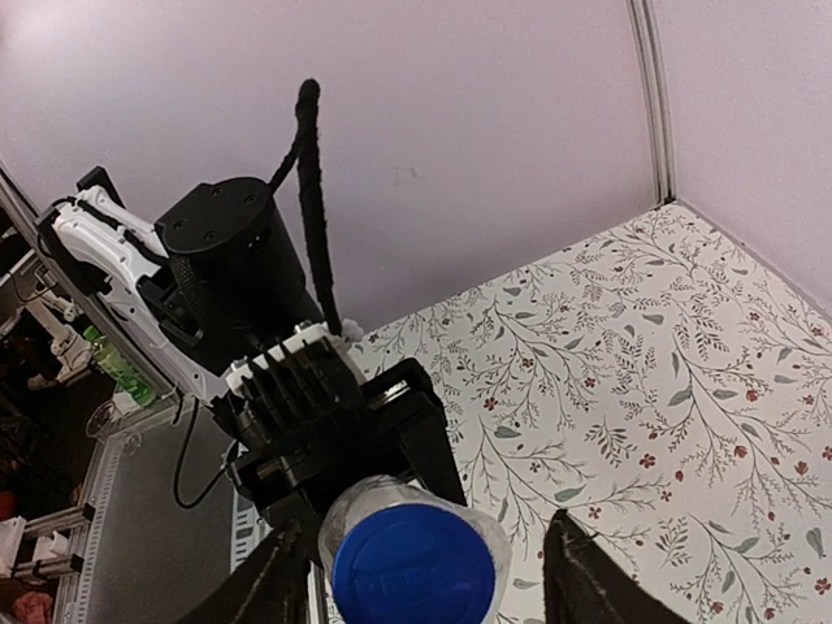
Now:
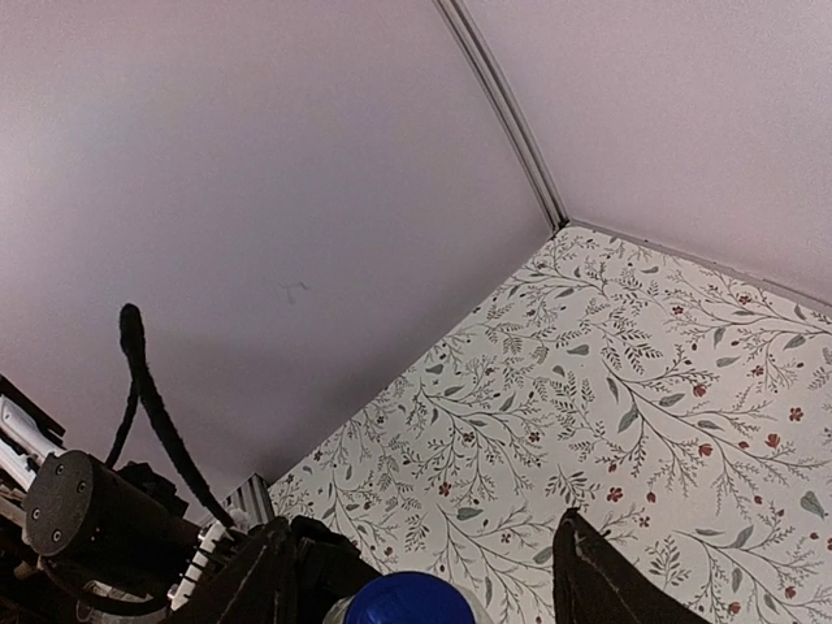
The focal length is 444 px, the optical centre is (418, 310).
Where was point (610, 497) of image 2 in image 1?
[642, 462]
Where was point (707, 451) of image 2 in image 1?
[742, 453]
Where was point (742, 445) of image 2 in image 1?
[774, 460]
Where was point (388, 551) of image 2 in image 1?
hidden
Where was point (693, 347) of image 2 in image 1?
[758, 355]
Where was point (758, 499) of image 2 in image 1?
[771, 516]
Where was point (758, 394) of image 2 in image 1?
[802, 421]
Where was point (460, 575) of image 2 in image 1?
[481, 488]
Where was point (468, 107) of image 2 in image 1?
[618, 58]
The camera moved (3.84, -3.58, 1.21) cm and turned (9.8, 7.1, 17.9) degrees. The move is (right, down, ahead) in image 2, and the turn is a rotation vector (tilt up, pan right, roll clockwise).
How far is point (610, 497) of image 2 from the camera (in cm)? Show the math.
Match in image 1: (642, 462)
Lens distortion: too large to triangulate
Estimated depth ~ 39.7 cm
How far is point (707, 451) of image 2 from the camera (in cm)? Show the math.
Match in image 1: (742, 453)
Lens distortion: too large to triangulate
Estimated depth ~ 36.9 cm
